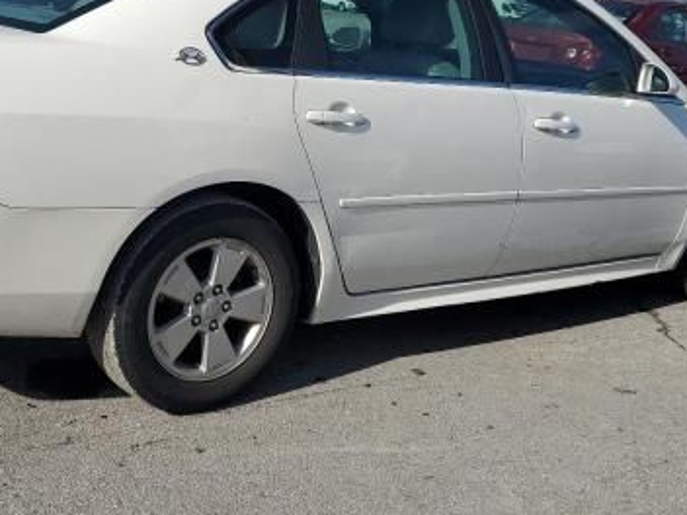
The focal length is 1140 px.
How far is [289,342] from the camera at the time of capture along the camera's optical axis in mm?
4628

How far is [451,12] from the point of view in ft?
14.6

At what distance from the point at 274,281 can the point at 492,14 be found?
4.96 ft

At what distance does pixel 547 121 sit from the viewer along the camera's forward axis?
4581 mm

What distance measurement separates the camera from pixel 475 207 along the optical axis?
4.37 metres

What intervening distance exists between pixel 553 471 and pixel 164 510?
126 centimetres

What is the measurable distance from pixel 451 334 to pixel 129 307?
5.95 feet

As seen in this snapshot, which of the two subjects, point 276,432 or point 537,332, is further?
point 537,332

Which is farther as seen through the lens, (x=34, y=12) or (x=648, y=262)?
(x=648, y=262)

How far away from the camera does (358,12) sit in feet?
13.5

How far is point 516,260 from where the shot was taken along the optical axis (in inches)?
183

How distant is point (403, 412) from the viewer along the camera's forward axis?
4.02 m

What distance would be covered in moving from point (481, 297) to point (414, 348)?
36cm

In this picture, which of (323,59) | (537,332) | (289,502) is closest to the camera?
(289,502)

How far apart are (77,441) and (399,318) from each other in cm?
194

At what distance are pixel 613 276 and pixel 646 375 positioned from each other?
663 mm

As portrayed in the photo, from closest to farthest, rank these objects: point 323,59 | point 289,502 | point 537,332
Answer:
point 289,502
point 323,59
point 537,332

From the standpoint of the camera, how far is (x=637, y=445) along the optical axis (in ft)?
13.0

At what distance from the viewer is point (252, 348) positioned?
12.7 feet

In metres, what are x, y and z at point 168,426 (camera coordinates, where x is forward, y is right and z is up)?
(3.69, -0.57, -0.55)

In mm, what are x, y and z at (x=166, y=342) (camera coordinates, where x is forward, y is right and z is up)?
(3663, -569, -274)

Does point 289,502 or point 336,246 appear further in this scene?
point 336,246

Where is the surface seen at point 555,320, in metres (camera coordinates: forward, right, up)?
(5.32, 0.96, -0.29)
